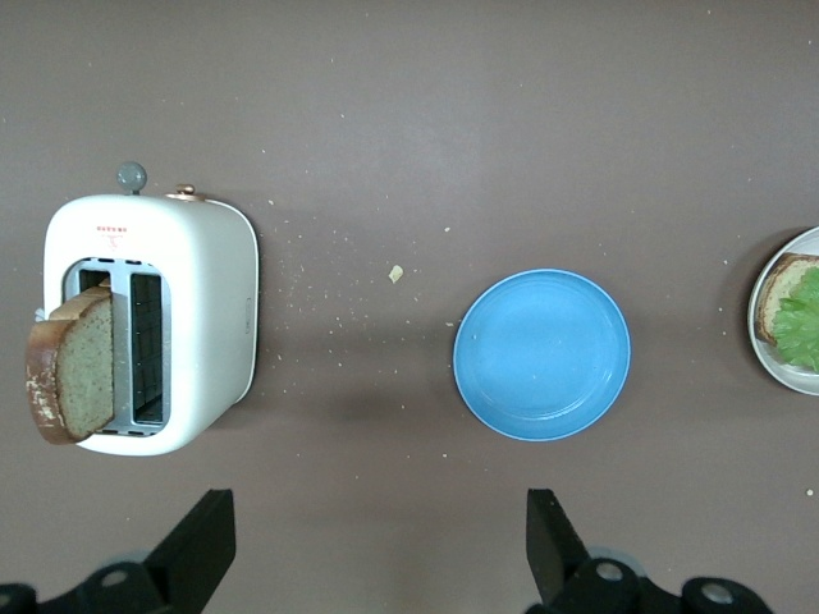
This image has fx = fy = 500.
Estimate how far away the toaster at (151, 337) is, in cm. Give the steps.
Physical size ~ 21.7 cm
Edge pixels: (151, 196), (151, 454)
Size in the image = 454 - 196 = 258 px
Depth = focal length * physical size / size in the image = 500 * 21.7 / 258 = 42.1 cm
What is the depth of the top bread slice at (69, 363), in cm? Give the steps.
Physical size ~ 10.5 cm
Edge pixels: (68, 301), (71, 443)
Size in the image = sqrt((71 - 68)**2 + (443 - 301)**2) = 142 px
Depth = focal length * physical size / size in the image = 500 * 10.5 / 142 = 37.0 cm
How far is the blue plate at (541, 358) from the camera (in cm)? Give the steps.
Physical size ~ 19.8 cm
Edge pixels: (478, 418), (604, 292)
Size in the image = sqrt((604 - 478)**2 + (418 - 292)**2) = 178 px
Depth = focal length * physical size / size in the image = 500 * 19.8 / 178 = 55.6 cm
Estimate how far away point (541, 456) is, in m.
0.596
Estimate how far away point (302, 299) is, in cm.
56.3
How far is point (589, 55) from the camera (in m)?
0.521
